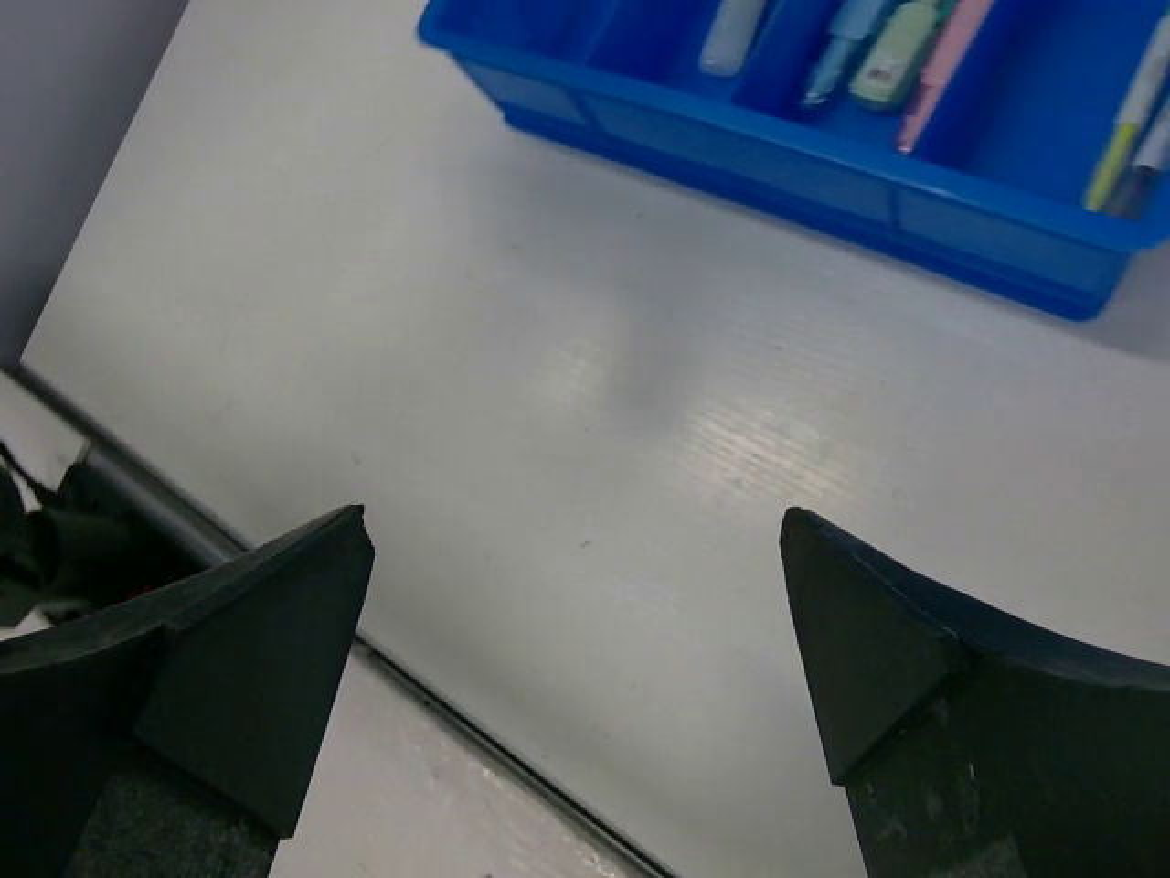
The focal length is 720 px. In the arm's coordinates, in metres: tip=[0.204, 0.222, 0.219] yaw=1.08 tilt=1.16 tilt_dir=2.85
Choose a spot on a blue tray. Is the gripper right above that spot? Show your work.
Blue tray: pixel (598, 77)
Going straight down, the gripper lands at: (778, 572)
Offset right in the image ~ -0.048 m
Offset up in the image ~ 0.213 m
Image right, in the arm's axes = (cos(yaw), sin(yaw)) = (cos(1.08), sin(1.08)) = (0.471, 0.882)
Image up, in the arm's axes = (-sin(yaw), cos(yaw)) = (-0.882, 0.471)
Move = offset right * image right + offset up * image up = -0.048 * (0.471, 0.882) + 0.213 * (-0.882, 0.471) = (-0.210, 0.058) m
Target = tip + move = (0.204, 0.222) + (-0.210, 0.058) = (-0.006, 0.280) m
Length of the move = sqrt((-0.210)**2 + 0.058**2) = 0.218 m
Lined up (within 0.02 m)? 0.218 >= 0.02, so no
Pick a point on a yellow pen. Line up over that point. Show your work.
Yellow pen: pixel (1136, 99)
Going straight down, the gripper lands at: (778, 572)
Offset right in the image ~ 0.160 m
Offset up in the image ~ 0.186 m
Image right, in the arm's axes = (cos(yaw), sin(yaw)) = (cos(1.08), sin(1.08)) = (0.471, 0.882)
Image up, in the arm's axes = (-sin(yaw), cos(yaw)) = (-0.882, 0.471)
Move = offset right * image right + offset up * image up = 0.160 * (0.471, 0.882) + 0.186 * (-0.882, 0.471) = (-0.089, 0.229) m
Target = tip + move = (0.204, 0.222) + (-0.089, 0.229) = (0.115, 0.451) m
Length of the move = sqrt((-0.089)**2 + 0.229**2) = 0.246 m
Lined up already (within 0.02 m)? 0.246 >= 0.02, so no
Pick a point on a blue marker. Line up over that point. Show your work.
Blue marker: pixel (850, 35)
Going straight down, the gripper lands at: (778, 572)
Offset right in the image ~ 0.054 m
Offset up in the image ~ 0.250 m
Image right, in the arm's axes = (cos(yaw), sin(yaw)) = (cos(1.08), sin(1.08)) = (0.471, 0.882)
Image up, in the arm's axes = (-sin(yaw), cos(yaw)) = (-0.882, 0.471)
Move = offset right * image right + offset up * image up = 0.054 * (0.471, 0.882) + 0.250 * (-0.882, 0.471) = (-0.195, 0.165) m
Target = tip + move = (0.204, 0.222) + (-0.195, 0.165) = (0.009, 0.387) m
Length of the move = sqrt((-0.195)**2 + 0.165**2) = 0.255 m
Lined up already (within 0.02 m)? 0.255 >= 0.02, so no
